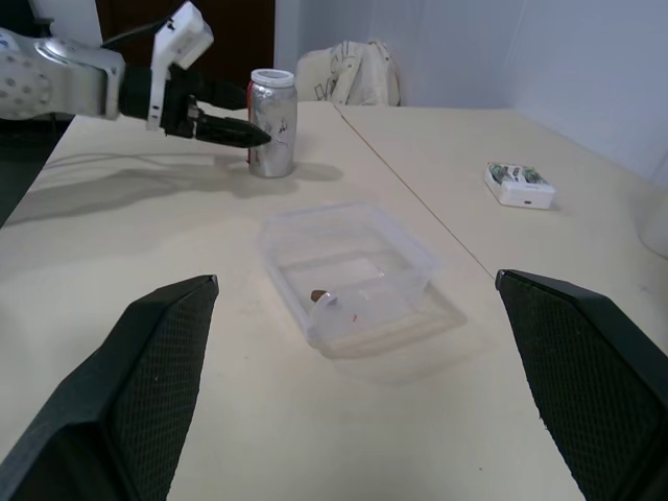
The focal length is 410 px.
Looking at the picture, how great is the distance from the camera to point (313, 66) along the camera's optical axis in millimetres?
1320

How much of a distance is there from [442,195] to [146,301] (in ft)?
1.407

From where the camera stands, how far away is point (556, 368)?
7.8 cm

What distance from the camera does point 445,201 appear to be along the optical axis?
453 mm

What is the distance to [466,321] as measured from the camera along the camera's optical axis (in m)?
0.299

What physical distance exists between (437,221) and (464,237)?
0.110 feet

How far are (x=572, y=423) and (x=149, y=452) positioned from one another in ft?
0.237

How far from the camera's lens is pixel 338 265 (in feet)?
1.095

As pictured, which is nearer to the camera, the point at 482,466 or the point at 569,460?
the point at 569,460

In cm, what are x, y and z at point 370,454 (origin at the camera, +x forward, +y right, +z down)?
(21.0, 2.1, 10.5)

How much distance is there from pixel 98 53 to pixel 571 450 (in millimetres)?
426

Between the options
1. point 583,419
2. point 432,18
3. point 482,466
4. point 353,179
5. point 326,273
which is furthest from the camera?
point 432,18

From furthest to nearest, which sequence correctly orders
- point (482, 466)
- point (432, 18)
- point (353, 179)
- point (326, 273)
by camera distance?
1. point (432, 18)
2. point (353, 179)
3. point (326, 273)
4. point (482, 466)

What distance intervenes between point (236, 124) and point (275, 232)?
13.2cm

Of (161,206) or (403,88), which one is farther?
(403,88)

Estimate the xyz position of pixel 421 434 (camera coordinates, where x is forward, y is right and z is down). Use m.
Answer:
(0.221, 0.050, 0.100)

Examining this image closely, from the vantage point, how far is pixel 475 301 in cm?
31.9

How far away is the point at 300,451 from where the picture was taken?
0.679 feet

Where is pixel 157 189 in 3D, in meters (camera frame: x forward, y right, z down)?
(0.406, -0.171, -0.060)

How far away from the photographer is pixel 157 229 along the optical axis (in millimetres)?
353

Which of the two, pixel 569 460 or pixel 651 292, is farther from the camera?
pixel 651 292

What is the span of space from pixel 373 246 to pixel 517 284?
0.267m

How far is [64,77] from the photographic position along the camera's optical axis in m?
0.338
